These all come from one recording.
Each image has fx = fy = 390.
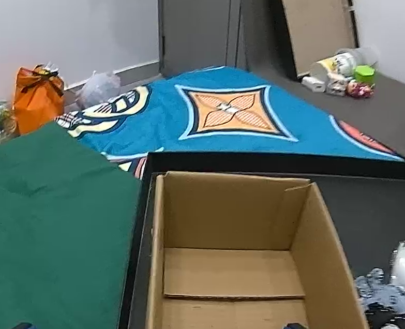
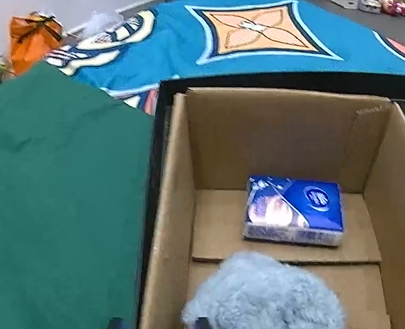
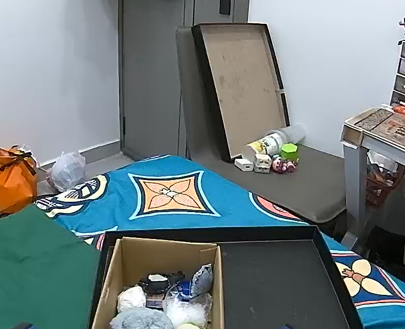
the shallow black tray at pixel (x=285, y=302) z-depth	580 mm
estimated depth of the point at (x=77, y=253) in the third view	663 mm
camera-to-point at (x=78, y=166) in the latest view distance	1633 mm
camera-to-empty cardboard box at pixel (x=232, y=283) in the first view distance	367 mm
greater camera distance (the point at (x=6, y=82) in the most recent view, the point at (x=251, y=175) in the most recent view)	the point at (x=6, y=82) in the most recent view
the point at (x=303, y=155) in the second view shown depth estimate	279 mm
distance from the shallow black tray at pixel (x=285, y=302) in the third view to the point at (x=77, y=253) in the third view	378 mm
